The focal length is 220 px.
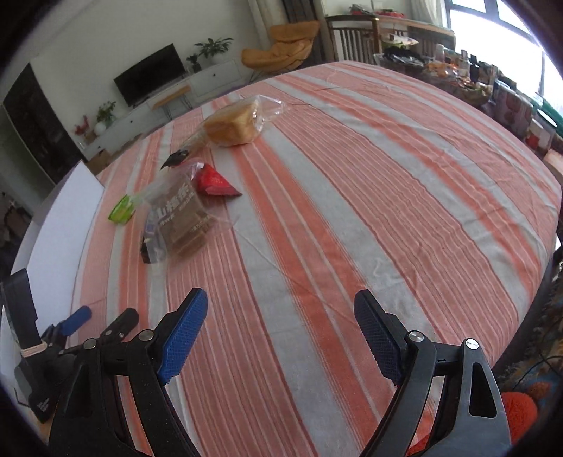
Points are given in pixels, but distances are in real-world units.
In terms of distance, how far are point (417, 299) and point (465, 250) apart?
0.218 ft

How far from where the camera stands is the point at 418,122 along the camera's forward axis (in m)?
0.242

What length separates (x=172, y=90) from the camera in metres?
1.957

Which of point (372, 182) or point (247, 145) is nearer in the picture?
point (372, 182)

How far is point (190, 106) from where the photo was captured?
218.1 centimetres

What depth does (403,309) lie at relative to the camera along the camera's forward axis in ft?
0.414

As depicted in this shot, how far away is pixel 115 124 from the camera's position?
6.266ft

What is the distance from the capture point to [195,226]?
19.5 centimetres

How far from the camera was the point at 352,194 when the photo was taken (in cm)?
19.5

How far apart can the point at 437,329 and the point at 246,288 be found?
0.491 ft

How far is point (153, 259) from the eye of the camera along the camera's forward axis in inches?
7.76

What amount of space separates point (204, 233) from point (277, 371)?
0.142m

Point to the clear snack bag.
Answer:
(183,218)

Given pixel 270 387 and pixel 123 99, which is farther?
pixel 123 99

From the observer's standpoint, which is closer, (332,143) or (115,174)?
(332,143)

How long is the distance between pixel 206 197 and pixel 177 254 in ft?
0.220

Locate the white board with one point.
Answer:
[60,225]

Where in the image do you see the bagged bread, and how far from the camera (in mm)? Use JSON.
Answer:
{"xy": [232, 127], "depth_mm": 268}

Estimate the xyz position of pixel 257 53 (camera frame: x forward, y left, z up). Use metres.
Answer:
(1.529, 0.203, 1.709)

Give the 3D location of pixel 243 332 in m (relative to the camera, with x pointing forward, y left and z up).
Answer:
(0.147, 0.026, -0.074)

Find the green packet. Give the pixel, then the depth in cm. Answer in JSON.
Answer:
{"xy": [121, 209], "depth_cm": 28.0}
